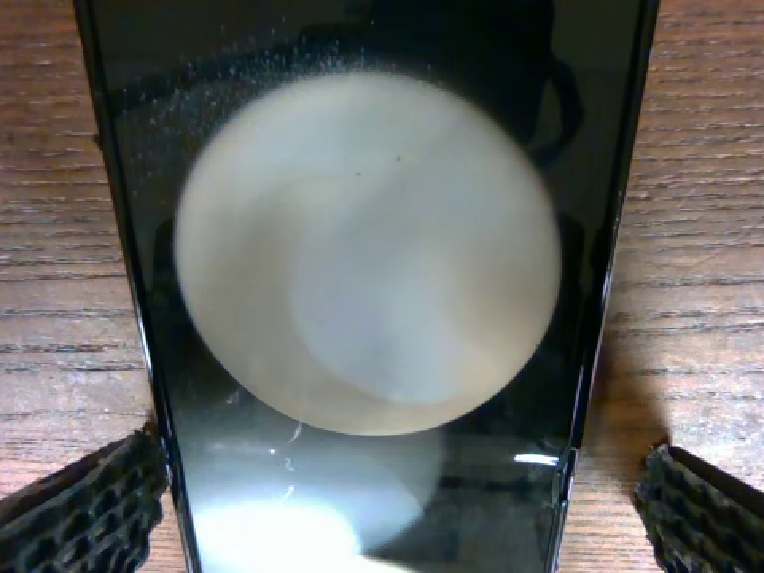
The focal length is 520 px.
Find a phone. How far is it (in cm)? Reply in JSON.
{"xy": [438, 498], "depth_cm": 9.9}
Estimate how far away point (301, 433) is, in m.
0.094
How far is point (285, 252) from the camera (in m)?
0.080
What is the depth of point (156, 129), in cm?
7.5
